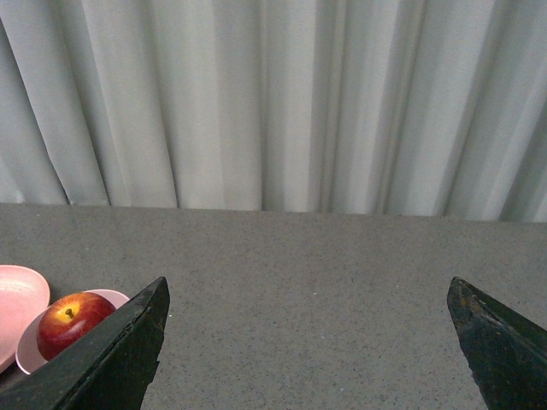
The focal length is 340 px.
- What depth does the camera see the bowl near (26, 348) at? (in cm) Number only.
= 37.0
- Say the depth of point (143, 108). (in cm) Number only.
= 58.9
- dist the plate near (16, 298) to the apple near (73, 318)? (in cm) Number only.
= 21.6
- please estimate depth for the apple near (73, 318)
(in cm) Number only.
= 34.4
- Let me know the depth of the plate near (16, 298). (in cm) Number only.
= 48.3
